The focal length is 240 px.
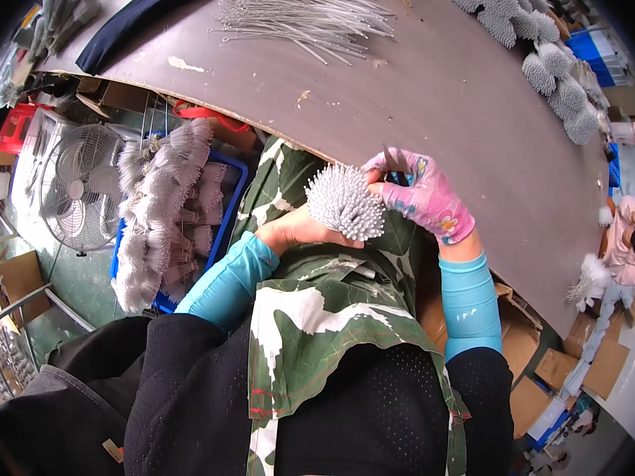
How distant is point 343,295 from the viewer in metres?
0.283

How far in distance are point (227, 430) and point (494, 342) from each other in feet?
1.085

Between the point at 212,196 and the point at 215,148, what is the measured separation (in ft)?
0.959

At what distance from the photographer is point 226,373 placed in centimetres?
17.5

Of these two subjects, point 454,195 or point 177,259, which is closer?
point 454,195

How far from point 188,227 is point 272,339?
0.676m

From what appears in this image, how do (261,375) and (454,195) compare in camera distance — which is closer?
(261,375)

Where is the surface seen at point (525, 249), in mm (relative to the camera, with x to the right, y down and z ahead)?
(506, 18, 429)

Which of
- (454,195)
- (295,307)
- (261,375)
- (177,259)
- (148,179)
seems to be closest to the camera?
(261,375)

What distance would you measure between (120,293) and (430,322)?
2.823 feet

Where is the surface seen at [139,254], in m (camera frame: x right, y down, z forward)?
(-0.502, 0.039, 0.550)

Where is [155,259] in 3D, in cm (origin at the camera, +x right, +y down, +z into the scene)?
(-46.9, 5.7, 59.1)

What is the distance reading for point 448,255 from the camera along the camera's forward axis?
0.884 feet

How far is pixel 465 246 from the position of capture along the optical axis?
0.245 metres

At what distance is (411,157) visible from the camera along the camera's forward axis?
23.6cm

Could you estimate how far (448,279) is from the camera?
0.281m

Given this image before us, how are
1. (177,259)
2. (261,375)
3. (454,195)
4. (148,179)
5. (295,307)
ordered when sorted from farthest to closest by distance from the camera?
1. (177,259)
2. (148,179)
3. (454,195)
4. (295,307)
5. (261,375)

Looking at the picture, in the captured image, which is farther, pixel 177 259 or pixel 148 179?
pixel 177 259

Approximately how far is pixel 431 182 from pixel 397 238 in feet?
0.649

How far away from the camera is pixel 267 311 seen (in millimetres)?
208

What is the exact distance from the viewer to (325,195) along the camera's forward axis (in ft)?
0.877

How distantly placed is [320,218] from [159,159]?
0.505 m

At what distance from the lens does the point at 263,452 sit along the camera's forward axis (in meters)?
0.115
